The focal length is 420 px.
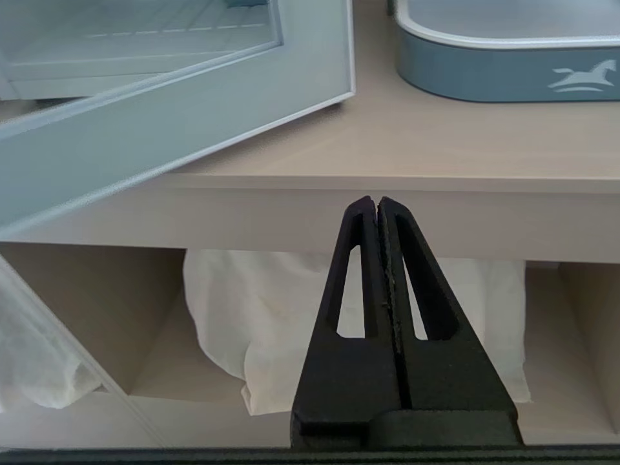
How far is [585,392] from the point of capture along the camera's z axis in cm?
66.2

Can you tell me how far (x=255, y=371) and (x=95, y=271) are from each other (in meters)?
0.300

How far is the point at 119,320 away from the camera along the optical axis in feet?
2.436

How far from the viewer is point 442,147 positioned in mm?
358

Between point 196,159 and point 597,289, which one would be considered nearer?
point 196,159

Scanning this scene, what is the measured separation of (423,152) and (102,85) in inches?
13.64

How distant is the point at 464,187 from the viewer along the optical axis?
1.084ft

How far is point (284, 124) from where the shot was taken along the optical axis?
1.352 feet

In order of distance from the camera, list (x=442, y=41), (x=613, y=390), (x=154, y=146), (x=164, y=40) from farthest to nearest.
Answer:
1. (x=613, y=390)
2. (x=164, y=40)
3. (x=442, y=41)
4. (x=154, y=146)

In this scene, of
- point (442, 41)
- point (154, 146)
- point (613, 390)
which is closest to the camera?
point (154, 146)

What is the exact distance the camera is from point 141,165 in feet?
1.082

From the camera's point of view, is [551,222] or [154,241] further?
[154,241]

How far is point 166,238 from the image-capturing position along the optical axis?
44.0 cm

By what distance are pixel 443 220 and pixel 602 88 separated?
206mm

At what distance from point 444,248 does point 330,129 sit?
154mm

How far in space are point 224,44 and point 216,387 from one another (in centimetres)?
57.3

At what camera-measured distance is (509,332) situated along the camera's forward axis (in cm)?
63.1

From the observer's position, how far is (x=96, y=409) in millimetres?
841

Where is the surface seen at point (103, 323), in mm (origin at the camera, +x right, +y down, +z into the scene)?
(-332, 148, 707)

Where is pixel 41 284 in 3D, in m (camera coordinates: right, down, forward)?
(-0.355, 0.069, 0.586)

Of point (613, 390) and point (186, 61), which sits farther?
point (613, 390)

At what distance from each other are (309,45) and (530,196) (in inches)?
8.86

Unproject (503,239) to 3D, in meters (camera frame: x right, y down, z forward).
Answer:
(0.175, 0.006, 0.368)
